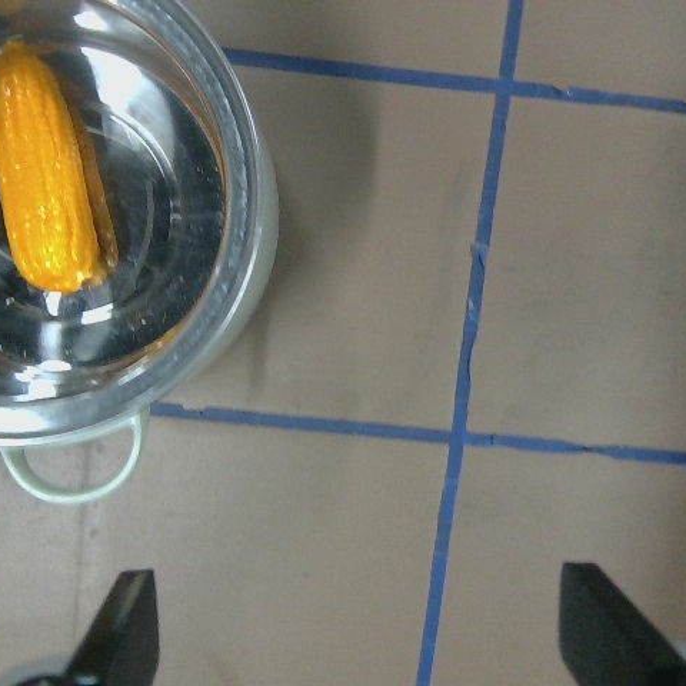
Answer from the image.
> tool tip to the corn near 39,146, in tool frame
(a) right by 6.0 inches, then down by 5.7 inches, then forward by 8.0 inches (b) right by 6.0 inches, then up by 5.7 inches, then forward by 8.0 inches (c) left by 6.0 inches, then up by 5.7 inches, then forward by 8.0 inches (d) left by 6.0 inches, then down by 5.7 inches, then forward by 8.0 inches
c
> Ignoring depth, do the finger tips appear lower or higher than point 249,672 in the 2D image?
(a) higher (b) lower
a
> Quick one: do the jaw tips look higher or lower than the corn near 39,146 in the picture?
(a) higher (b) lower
b
